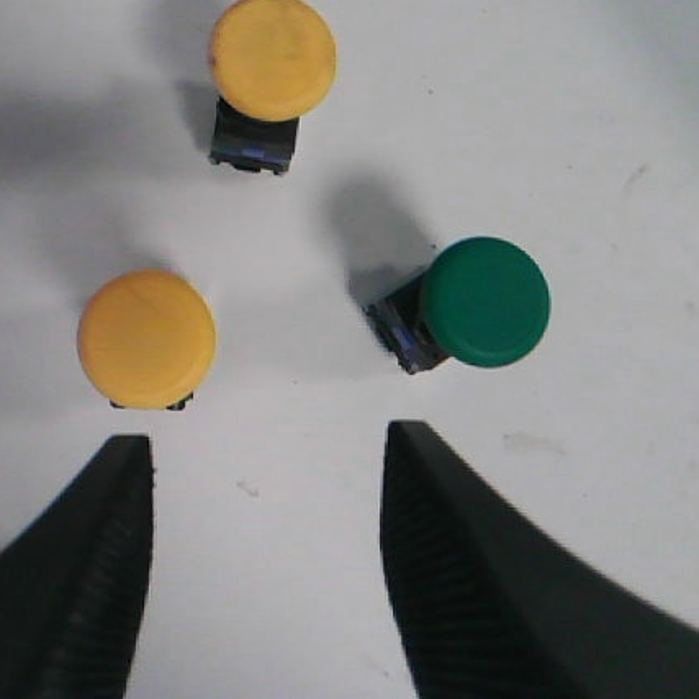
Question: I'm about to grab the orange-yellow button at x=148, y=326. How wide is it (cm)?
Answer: about 3.8 centimeters

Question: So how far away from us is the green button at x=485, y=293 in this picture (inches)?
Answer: about 9.4 inches

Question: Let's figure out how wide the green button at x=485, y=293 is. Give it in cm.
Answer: about 3.8 centimeters

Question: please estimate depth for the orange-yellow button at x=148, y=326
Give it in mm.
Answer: about 231 millimeters

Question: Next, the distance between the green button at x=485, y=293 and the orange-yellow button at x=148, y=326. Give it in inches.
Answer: about 3.9 inches

